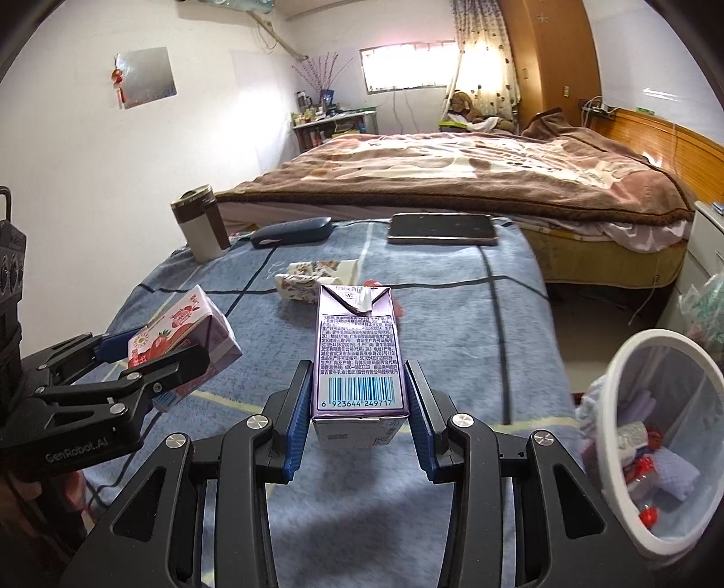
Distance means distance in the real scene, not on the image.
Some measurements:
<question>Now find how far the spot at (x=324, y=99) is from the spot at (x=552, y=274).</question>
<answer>2689 mm.</answer>
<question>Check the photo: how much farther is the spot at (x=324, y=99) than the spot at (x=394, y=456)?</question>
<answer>2112 mm.</answer>
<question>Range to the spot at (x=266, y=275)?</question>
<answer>379 mm.</answer>
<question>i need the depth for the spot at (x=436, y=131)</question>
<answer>2258 mm.</answer>
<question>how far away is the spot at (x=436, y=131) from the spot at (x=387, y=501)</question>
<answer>2854 mm.</answer>
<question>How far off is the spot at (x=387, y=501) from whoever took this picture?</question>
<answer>138 mm.</answer>
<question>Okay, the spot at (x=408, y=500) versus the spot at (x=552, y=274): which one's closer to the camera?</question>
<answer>The spot at (x=408, y=500).</answer>
